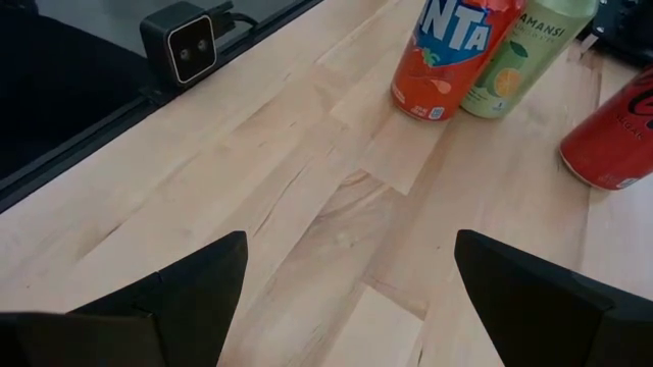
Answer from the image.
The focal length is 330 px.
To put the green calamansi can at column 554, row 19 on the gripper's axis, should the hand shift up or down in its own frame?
up
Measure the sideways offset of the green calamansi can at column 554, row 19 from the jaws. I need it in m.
0.150 m to the right
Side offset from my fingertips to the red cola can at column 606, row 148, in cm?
22.6 cm to the right
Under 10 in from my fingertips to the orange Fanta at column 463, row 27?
yes
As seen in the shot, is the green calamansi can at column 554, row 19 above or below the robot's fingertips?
above
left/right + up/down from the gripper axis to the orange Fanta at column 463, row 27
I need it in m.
0.085 m to the right, 0.079 m up
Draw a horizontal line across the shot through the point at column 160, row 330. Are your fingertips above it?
yes
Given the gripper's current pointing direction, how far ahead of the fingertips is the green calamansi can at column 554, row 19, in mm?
159 mm
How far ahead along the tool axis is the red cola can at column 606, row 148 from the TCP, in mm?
172 mm
